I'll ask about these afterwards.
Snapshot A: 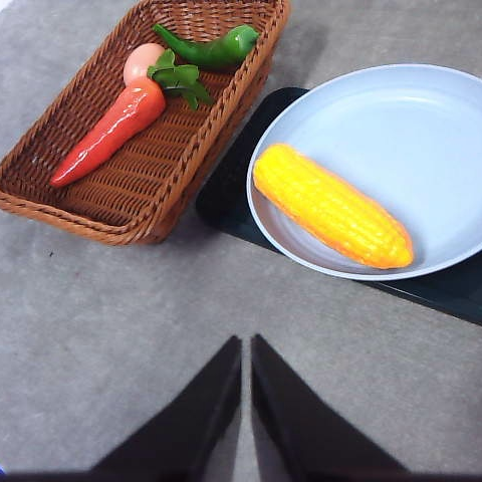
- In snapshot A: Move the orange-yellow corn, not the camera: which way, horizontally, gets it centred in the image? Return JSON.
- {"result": "left"}
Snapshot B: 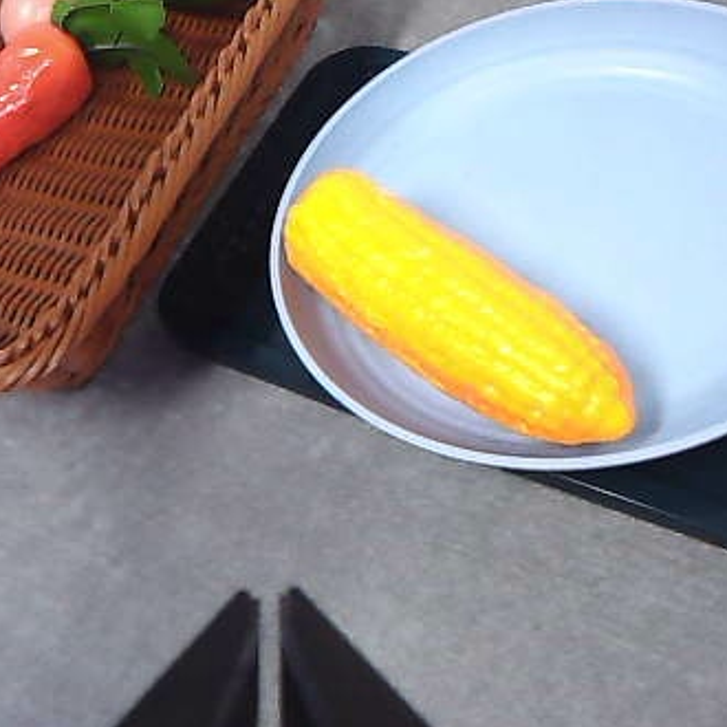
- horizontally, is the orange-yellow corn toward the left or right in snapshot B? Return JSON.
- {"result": "right"}
